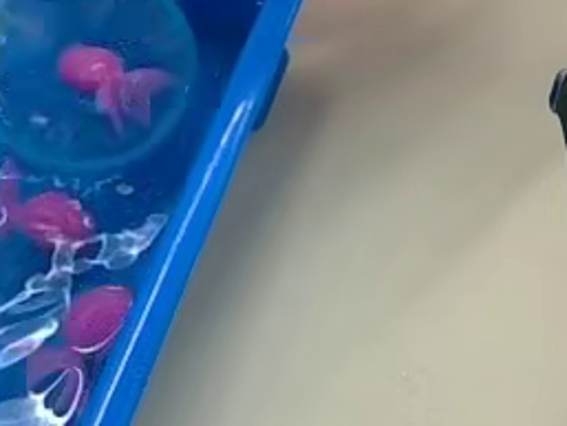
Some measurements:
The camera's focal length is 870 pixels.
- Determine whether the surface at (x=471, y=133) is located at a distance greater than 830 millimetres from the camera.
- nope
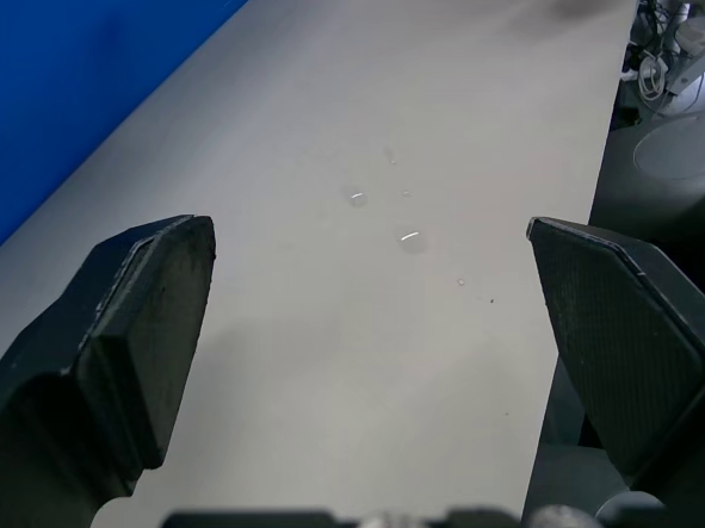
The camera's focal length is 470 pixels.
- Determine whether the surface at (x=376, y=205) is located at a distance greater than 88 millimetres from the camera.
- yep
